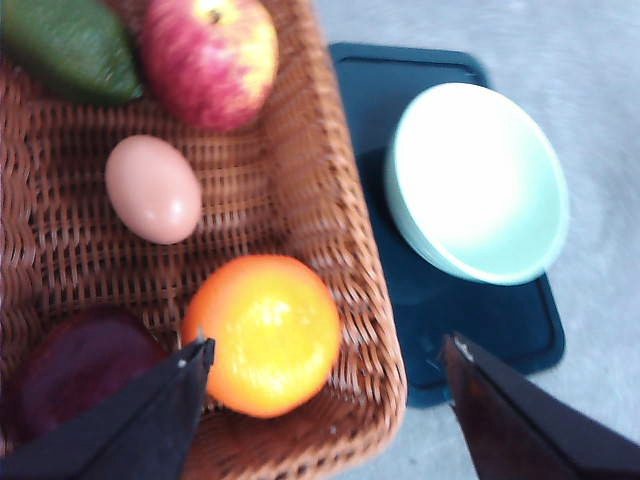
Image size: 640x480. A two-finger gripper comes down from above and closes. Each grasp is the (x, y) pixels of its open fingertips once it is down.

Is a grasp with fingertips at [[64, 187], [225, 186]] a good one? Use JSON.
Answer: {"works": true}

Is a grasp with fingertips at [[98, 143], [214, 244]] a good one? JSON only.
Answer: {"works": true}

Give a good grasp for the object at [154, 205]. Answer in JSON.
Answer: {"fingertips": [[91, 222], [206, 181]]}

